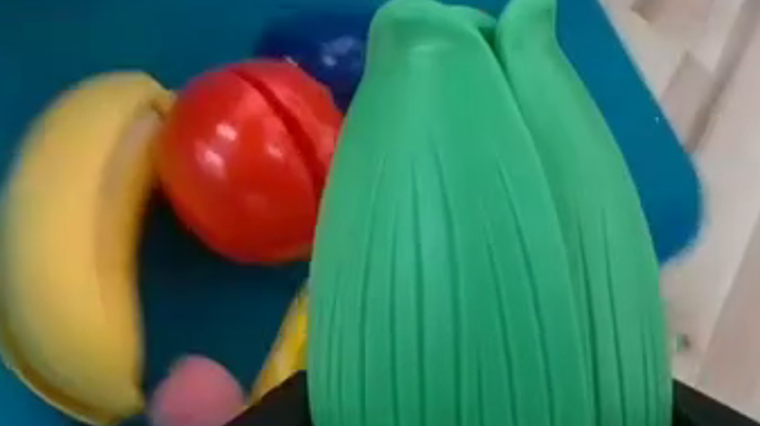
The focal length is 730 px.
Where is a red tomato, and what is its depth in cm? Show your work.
Position in the image: (251, 161)
Edge pixels: (218, 255), (266, 60)
Apparent size = √((266 − 218)² + (255 − 60)²) = 201 px
Actual size ≈ 5.3 cm
Depth = focal length × actual size / apparent size = 730 × 5.3 / 201 = 19.2 cm
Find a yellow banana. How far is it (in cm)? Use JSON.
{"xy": [57, 271], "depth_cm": 17.8}
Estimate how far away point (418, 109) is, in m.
0.082
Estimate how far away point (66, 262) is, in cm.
17.9
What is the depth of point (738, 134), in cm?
30.4
